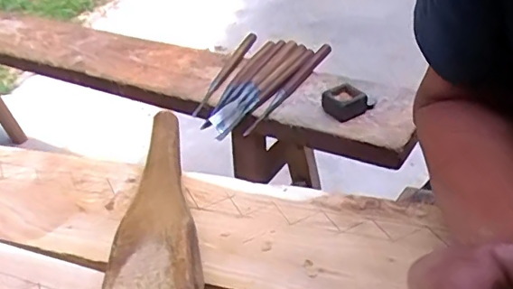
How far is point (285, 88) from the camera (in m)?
0.760
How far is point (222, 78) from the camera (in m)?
0.838
